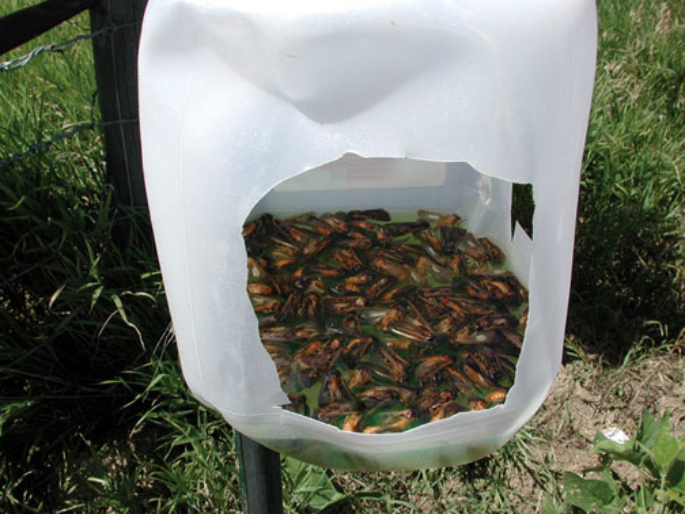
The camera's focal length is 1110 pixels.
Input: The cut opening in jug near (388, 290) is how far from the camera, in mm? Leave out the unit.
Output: 409
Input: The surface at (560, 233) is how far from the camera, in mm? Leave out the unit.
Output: 332
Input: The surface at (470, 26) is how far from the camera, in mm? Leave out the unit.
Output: 307
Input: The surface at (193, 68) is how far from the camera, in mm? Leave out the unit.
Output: 317
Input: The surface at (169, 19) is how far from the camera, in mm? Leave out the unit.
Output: 316
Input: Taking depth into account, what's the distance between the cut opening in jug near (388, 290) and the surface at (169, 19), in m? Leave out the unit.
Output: 0.139
